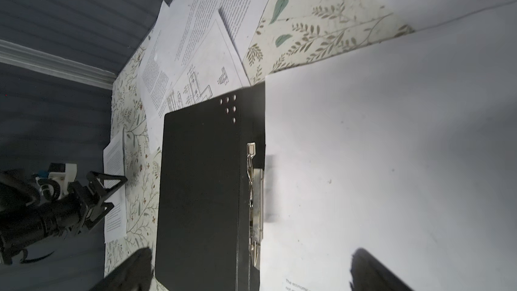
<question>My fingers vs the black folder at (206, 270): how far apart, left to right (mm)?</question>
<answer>The left/right gap between the gripper fingers and the black folder at (206, 270) measures 62 millimetres to the left.</answer>
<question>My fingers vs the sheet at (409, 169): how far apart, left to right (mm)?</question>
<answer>The left/right gap between the gripper fingers and the sheet at (409, 169) measures 115 millimetres to the right.</answer>
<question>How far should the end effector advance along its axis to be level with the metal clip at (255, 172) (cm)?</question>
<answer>Along the tool axis, the metal clip at (255, 172) sits beyond the tool tip by 13.0 centimetres.</answer>
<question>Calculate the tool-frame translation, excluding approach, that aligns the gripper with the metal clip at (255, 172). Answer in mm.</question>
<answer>To center the metal clip at (255, 172) on the tool axis, the gripper moves 6 millimetres to the right and 44 millimetres down.</answer>
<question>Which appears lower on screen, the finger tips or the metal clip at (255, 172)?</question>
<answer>In the picture, the finger tips appear lower than the metal clip at (255, 172).</answer>
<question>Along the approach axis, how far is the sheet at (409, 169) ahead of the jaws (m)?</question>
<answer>The gripper's remaining advance to be level with the sheet at (409, 169) is 0.061 metres.</answer>
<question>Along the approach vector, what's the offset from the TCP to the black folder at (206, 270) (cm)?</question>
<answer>Along the tool axis, the black folder at (206, 270) sits beyond the tool tip by 12.4 centimetres.</answer>
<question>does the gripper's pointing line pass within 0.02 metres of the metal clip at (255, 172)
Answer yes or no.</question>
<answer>No</answer>
